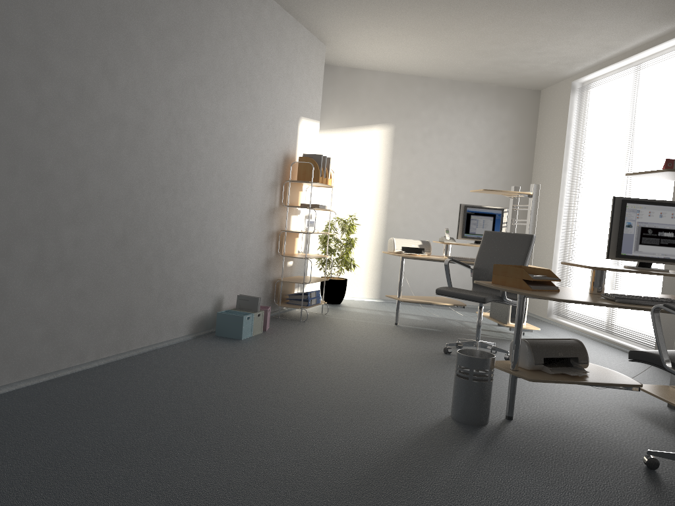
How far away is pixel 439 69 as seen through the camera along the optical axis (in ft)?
23.8

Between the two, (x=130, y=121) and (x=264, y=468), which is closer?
(x=264, y=468)

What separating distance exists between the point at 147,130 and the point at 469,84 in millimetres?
5054

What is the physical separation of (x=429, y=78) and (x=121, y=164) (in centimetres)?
502

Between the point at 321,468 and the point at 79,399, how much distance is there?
1.39 metres

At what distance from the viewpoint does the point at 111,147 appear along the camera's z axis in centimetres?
359

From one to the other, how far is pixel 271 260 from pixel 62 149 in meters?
2.85

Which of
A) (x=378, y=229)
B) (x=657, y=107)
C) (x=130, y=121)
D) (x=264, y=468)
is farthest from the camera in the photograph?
(x=378, y=229)

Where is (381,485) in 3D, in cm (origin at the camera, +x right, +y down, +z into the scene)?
(18, 92, 231)

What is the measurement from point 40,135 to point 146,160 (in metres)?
0.87

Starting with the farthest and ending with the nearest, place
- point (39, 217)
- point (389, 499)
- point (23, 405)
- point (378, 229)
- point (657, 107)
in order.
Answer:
point (378, 229) → point (657, 107) → point (39, 217) → point (23, 405) → point (389, 499)

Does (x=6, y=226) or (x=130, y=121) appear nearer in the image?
(x=6, y=226)

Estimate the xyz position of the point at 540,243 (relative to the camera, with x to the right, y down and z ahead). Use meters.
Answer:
(2.62, -0.12, 7.54)

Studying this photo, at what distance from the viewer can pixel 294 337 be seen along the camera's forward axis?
501 cm

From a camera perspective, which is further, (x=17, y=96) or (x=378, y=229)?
(x=378, y=229)

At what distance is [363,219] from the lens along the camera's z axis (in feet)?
25.1

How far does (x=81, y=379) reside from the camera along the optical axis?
3328 mm

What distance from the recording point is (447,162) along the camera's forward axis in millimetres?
7752

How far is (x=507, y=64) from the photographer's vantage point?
680 cm

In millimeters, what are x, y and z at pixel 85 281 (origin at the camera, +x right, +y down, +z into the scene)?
(-1511, 168, 3502)

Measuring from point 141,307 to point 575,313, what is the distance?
16.7 ft

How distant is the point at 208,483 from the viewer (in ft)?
7.24

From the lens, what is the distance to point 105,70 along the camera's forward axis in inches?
137
